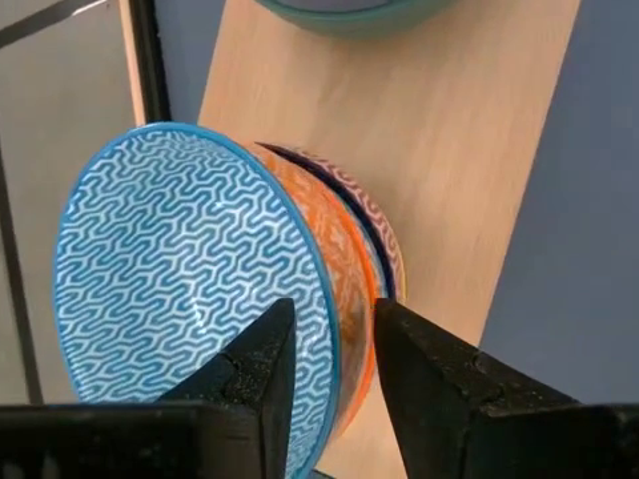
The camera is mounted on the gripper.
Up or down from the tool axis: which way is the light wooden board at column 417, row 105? Up
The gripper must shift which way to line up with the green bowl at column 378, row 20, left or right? Right
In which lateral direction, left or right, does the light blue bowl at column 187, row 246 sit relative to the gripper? Left
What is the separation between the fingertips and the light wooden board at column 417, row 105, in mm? About 165 millimetres
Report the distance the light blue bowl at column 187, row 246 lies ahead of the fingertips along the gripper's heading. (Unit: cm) About 6.1 centimetres
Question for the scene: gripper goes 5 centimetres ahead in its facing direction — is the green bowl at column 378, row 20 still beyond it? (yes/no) Yes
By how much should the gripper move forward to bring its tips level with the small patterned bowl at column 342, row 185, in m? About 0.055 metres
